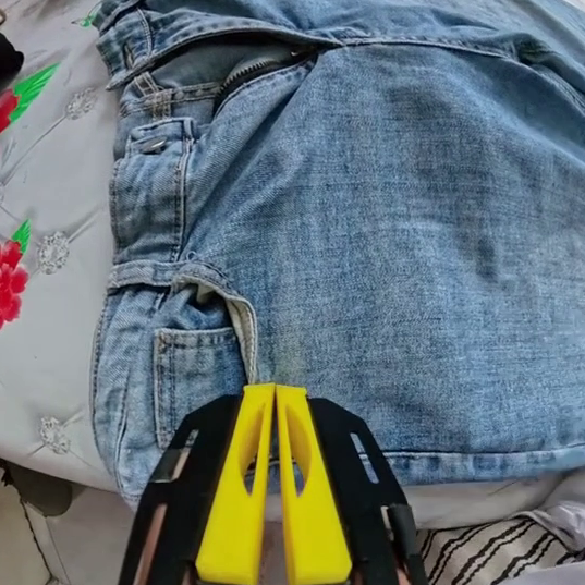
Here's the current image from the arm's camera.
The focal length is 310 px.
the spot at <41, 179> camera range: 23.9 centimetres
the spot at <60, 304> depth value: 22.3 centimetres
farther target (the spot at <60, 534>, the spot at <33, 463>): the spot at <60, 534>
depth of the spot at <53, 244>: 23.1 centimetres
measured depth of the spot at <61, 161>: 24.0 centimetres
